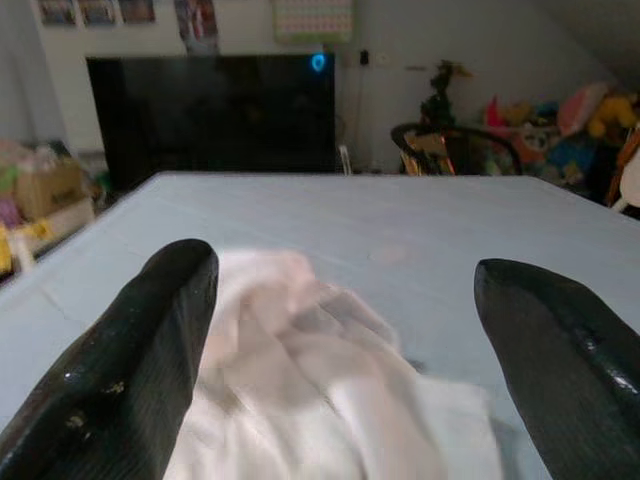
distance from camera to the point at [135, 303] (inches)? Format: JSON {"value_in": 2.6}
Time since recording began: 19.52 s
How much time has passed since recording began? 19.52 seconds have passed since recording began.
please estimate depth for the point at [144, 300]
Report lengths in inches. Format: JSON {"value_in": 2.7}
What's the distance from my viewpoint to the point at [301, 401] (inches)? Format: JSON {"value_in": 8.5}
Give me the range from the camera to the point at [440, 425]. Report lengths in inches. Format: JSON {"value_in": 8.4}
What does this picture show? It shows a crumpled pale cloth on a light-coloured table, seen between two dark gripper fingers, with a cluttered room behind.
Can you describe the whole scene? Two dark gripper fingers frame a crumpled whitish cloth lying on a large, pale table. Behind the table are a big black screen, a dark curved chair back and a pile of colourful items that look like soft toys. Pictures hang on the wall above the screen, and there is a cardboard box among the clutter on the left.
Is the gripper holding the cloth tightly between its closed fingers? No, the fingers are wide apart.
